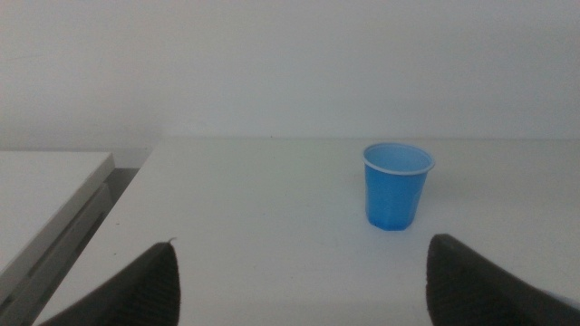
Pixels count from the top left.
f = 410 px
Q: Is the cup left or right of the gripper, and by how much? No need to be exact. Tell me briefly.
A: My estimate is 99mm to the right.
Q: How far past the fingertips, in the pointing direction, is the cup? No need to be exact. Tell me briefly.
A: Roughly 258mm ahead of the tips.
